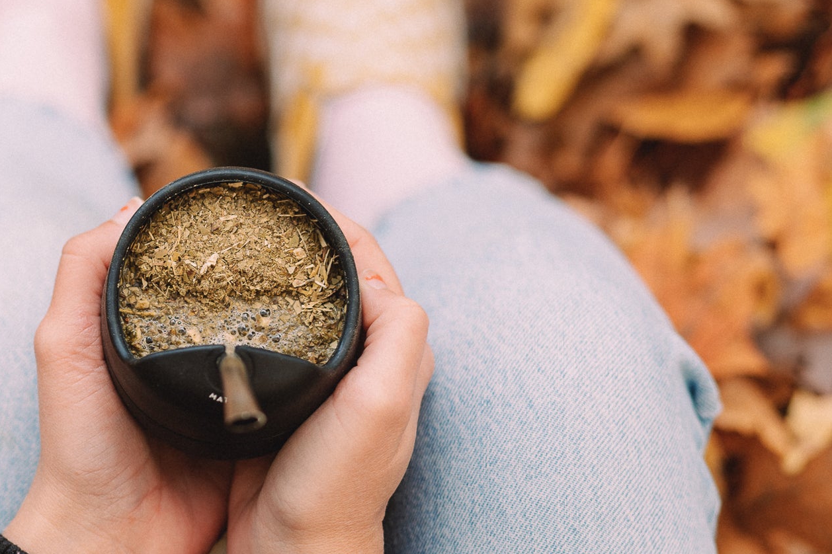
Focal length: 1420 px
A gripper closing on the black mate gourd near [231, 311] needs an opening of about 3 inches.
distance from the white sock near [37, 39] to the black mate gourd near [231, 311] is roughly 15 inches
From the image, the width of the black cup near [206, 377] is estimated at 3 inches.
